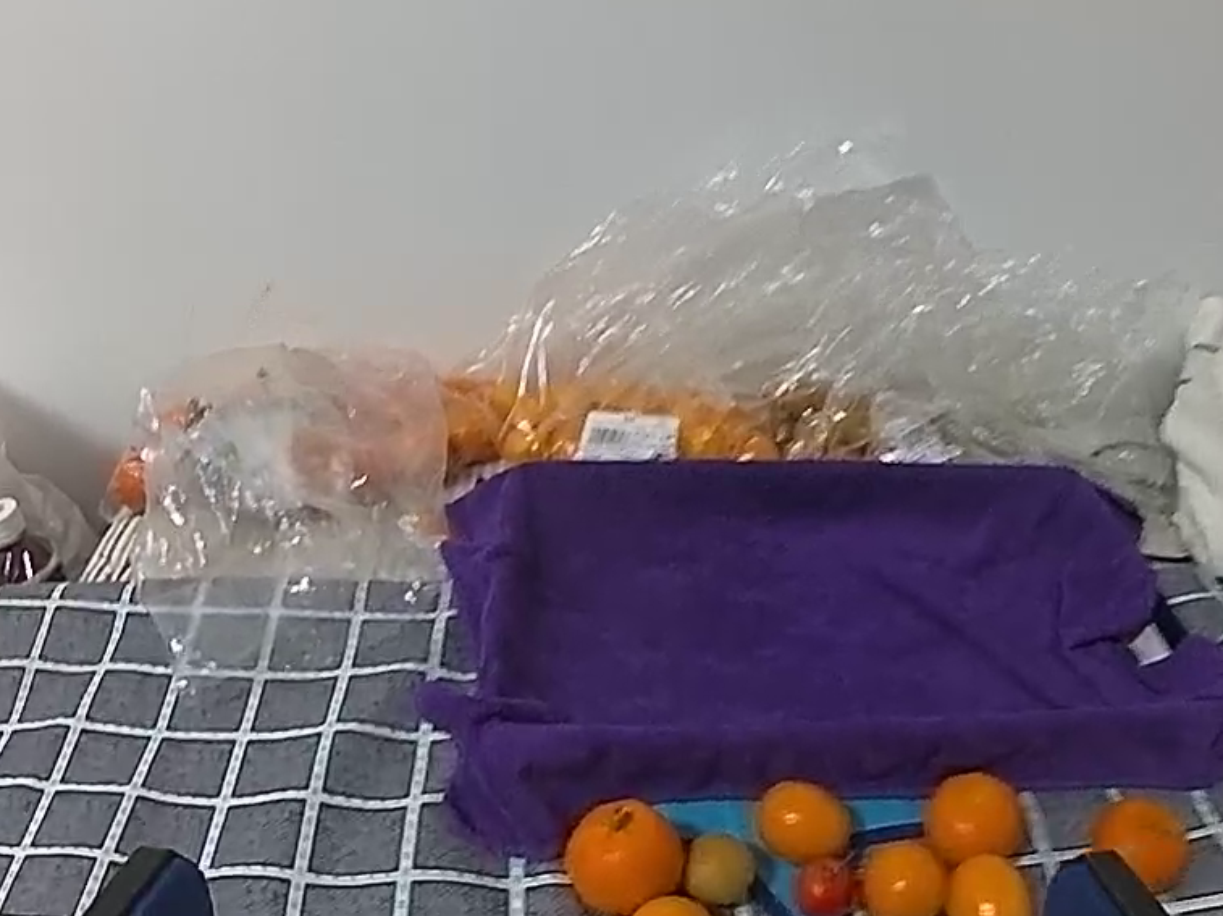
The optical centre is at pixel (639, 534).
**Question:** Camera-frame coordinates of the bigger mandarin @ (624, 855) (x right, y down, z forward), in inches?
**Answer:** (-0.1, 3.8, 13.2)

